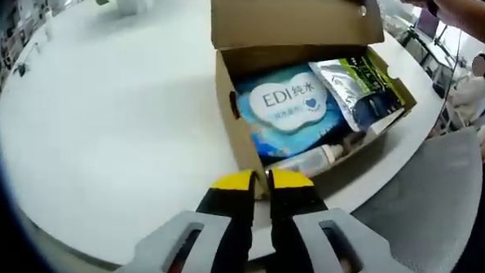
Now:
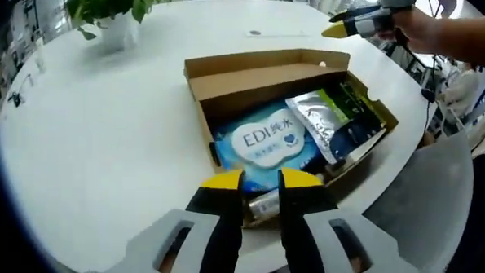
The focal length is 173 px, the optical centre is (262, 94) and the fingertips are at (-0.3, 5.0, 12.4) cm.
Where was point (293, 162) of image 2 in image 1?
[313, 128]
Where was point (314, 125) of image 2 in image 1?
[337, 91]
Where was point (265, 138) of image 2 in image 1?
[286, 100]
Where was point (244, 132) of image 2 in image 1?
[264, 91]
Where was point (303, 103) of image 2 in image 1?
[326, 68]
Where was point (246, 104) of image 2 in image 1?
[268, 63]
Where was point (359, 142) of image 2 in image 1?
[380, 115]
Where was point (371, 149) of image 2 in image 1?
[390, 125]
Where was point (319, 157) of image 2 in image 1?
[341, 126]
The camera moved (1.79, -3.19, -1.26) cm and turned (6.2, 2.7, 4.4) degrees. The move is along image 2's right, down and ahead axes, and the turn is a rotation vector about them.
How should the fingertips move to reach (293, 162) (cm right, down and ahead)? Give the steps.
Same point in image 1: (313, 128)
Lens distortion: too large to triangulate
Depth by eye ≈ 22.3 cm
Right of the camera ≈ 4.2 cm
Down from the camera ≈ 9.5 cm
From the fingertips = (right, down, depth) - fingertips = (4.2, 9.5, 22.3) - (-0.3, 5.0, 12.4) = (4.5, 4.5, 9.9) cm
Between the fingers? no
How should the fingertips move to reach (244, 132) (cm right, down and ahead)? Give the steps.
Same point in image 1: (264, 91)
Lens distortion: small
Corrected for the turn = (264, 91) rotated by (-6.2, -2.7, -4.4) degrees = (256, 110)
Shift in y = 110 - 132 = -22 px
Pixels from centre = 110 - 94 = 16 px
Depth = (focal length * move down - pixels from centre * move ahead) / shift = (173 * (-3.19) - 16 * (-1.26)) / (-22) = (-551.87 - (-20.16)) / (-22) = -531.71 / (-22) = 24.2 cm
Right of the camera ≈ -2.5 cm
Down from the camera ≈ 5.5 cm
From the fingertips = (right, down, depth) - fingertips = (-2.5, 5.5, 24.2) - (-0.3, 5.0, 12.4) = (-2.2, 0.5, 11.8) cm
Between the fingers? no
